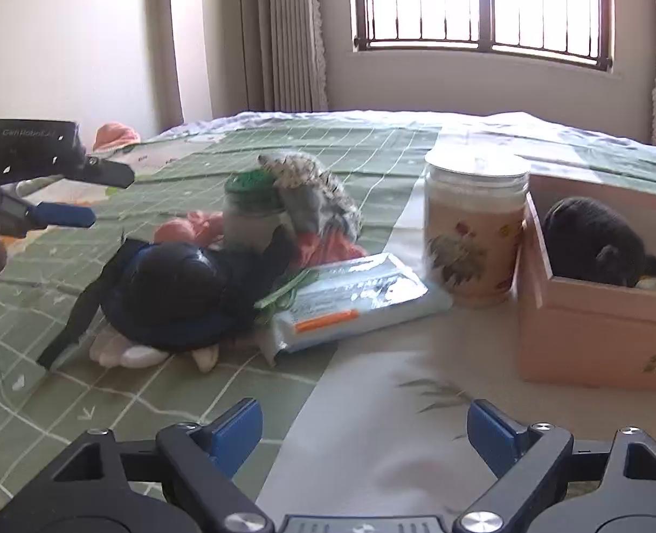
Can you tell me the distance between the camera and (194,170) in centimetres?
72.4

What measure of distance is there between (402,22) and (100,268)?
217.3 cm

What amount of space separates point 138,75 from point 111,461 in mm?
1796

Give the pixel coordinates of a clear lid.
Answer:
(477, 162)

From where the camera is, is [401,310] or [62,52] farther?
[62,52]

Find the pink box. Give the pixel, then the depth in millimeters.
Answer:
(628,334), 170 millimeters

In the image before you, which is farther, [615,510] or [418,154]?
[418,154]

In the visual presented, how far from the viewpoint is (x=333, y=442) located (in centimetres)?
18.2

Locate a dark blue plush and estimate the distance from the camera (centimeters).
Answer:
(175,290), 25.8 centimeters

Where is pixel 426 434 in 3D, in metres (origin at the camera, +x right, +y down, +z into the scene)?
(0.048, 0.082, 0.181)

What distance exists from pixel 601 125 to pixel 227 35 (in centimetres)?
209.9

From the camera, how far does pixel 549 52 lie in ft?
5.626

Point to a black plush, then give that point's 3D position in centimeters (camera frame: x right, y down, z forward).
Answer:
[600, 247], at (18.8, -1.8, 23.3)

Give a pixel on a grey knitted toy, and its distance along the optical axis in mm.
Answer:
(316, 194), 315 mm

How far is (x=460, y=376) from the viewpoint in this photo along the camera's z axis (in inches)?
8.45

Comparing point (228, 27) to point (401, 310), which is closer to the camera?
point (401, 310)

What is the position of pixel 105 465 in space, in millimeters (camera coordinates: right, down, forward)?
(-47, 39, 66)

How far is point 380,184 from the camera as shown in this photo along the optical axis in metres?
0.528

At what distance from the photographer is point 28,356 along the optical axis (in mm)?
258

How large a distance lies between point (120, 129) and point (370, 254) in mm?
1252

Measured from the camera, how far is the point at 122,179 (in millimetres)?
250

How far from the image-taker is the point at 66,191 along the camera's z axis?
2.634ft
